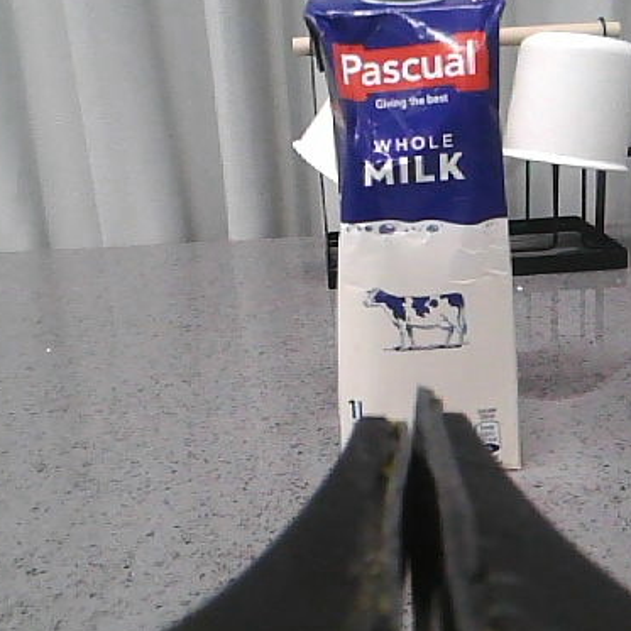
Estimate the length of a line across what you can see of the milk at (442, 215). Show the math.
Real size ≈ 6.2 cm
Opposite edges: (340, 218), (505, 214)
Apparent size = √((505 - 340)² + (218 - 214)²) = 165 px
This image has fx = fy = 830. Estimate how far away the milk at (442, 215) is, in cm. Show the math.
Distance from the camera = focal length · real size / apparent size = 830 · 6.2 / 165 = 31.2 cm
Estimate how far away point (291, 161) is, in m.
0.791
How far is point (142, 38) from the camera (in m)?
0.742
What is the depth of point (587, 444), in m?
0.370
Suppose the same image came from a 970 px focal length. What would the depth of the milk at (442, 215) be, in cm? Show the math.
Distance from the camera = focal length · real size / apparent size = 970 · 6.2 / 165 = 36.4 cm
